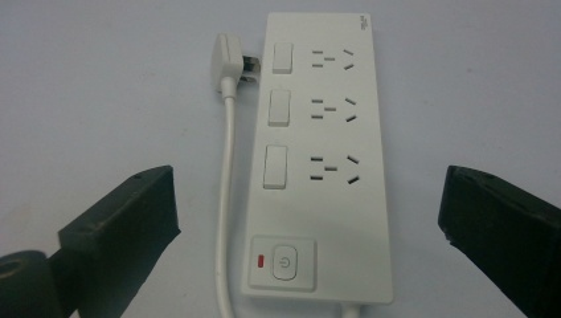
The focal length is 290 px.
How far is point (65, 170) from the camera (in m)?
0.219
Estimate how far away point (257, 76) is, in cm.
23.3
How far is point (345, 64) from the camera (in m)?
0.214
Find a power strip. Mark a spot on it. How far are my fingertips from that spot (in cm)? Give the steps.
Where the fingertips would meet: at (302, 175), depth ~ 11.2 cm
Power strip: at (316, 255), depth ~ 16.5 cm
Ahead = object depth - fingertip depth = 16.5 - 11.2 = 5.3 cm
Right of the fingertips ~ 1.2 cm
Down from the fingertips ~ 4.9 cm
Straight-line distance = sqrt(ahead**2 + right**2 + down**2) = sqrt(5.3**2 + 1.2**2 + 4.9**2) = 7.3 cm
